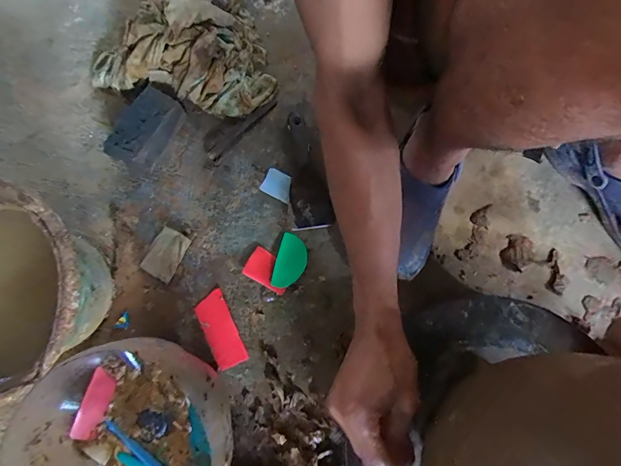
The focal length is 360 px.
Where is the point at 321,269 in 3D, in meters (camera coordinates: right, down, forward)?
(0.017, 0.056, 0.544)

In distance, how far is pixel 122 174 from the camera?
0.59m

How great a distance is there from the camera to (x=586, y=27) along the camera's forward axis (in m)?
0.13

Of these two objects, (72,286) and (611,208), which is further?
(611,208)

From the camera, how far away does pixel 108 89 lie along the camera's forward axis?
23.91 inches

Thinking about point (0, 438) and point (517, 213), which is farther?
point (517, 213)

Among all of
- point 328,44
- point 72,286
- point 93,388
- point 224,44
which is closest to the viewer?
point 328,44

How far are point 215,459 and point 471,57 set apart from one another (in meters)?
0.45

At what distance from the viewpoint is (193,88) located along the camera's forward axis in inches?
22.23

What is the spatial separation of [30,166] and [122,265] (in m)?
0.23

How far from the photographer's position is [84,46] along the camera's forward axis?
0.63m

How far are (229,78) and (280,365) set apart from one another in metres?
0.44

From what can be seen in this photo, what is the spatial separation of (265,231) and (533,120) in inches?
16.76

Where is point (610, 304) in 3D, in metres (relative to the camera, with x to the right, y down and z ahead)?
(0.436, 0.103, 0.519)

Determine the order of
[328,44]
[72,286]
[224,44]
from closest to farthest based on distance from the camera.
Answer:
1. [328,44]
2. [72,286]
3. [224,44]

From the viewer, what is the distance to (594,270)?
52.9 cm

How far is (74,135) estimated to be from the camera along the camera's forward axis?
610 millimetres

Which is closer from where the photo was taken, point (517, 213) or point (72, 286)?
point (72, 286)

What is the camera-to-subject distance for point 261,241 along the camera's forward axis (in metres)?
0.56

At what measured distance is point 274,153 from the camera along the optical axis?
1.874 ft

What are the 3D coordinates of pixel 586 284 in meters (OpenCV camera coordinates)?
(0.408, 0.077, 0.527)

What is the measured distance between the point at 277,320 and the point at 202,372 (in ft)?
0.43

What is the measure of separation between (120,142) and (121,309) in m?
0.25
